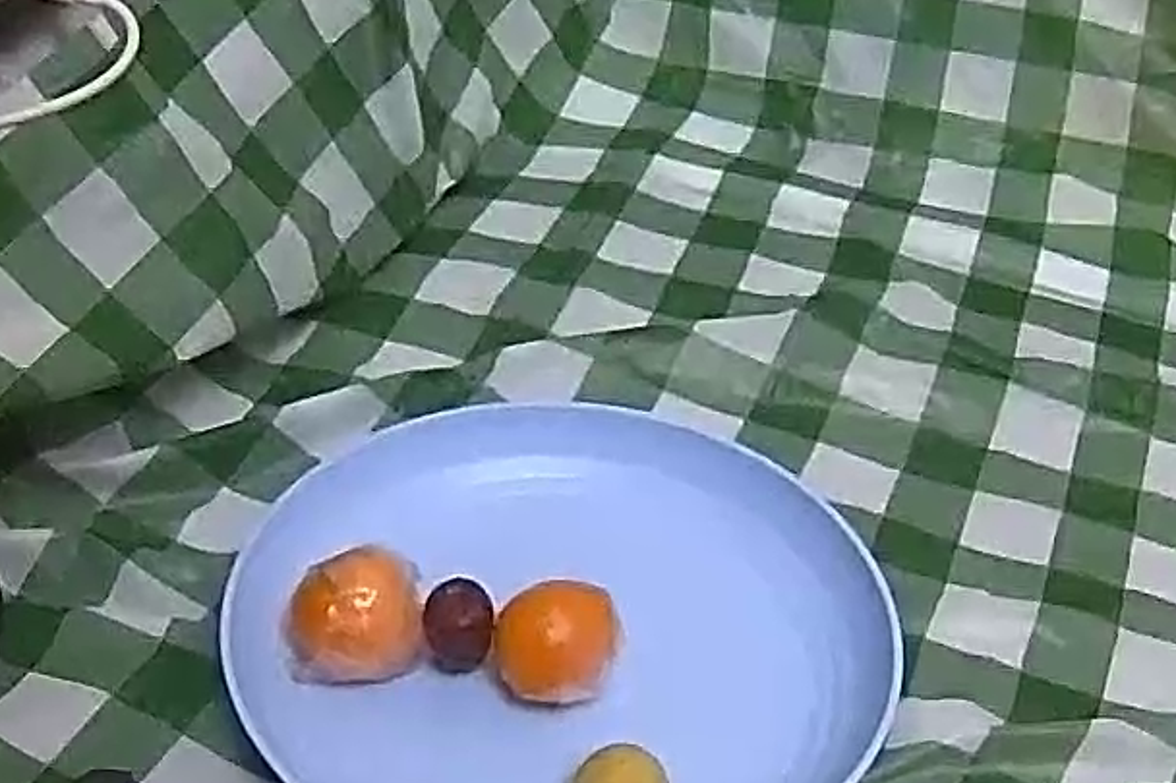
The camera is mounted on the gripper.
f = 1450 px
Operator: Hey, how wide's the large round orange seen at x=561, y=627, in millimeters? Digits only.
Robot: 36
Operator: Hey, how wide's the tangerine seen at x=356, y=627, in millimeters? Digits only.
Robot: 39
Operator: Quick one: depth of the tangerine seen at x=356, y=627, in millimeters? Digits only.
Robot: 408
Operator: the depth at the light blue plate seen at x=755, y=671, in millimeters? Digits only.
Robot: 436
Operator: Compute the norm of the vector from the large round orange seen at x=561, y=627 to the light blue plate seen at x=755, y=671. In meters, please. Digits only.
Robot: 0.064
